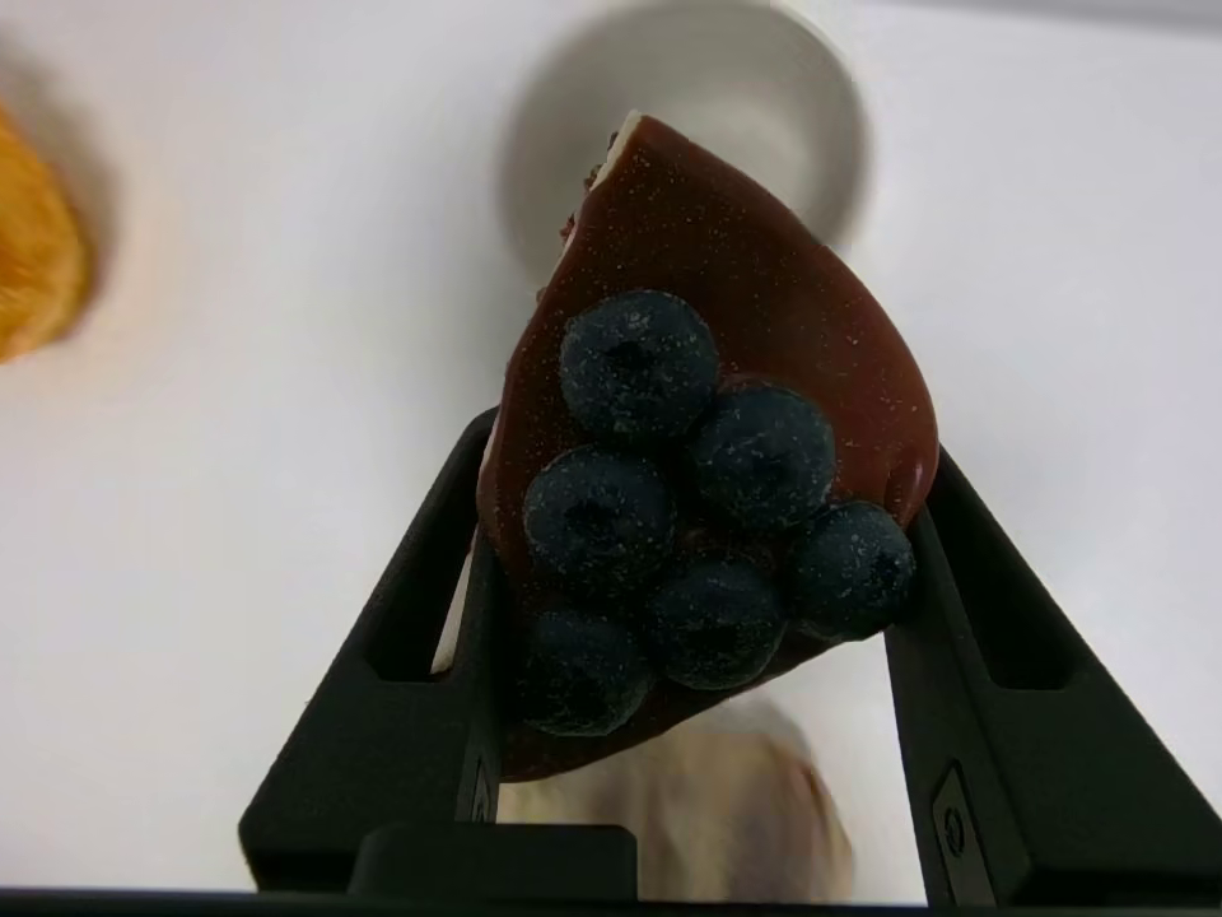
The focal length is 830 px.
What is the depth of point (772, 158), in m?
0.314
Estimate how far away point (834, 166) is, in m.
0.297
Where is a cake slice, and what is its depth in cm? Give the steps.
Location: (694, 265)
Edges: (496, 428), (900, 529)
Size in the image = √((900 − 496)² + (529 − 428)²) = 416 px
Physical size ≈ 5.4 cm
Distance = focal length × physical size ÷ size in the image = 830 × 5.4 ÷ 416 = 10.8 cm
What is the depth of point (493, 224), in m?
0.342
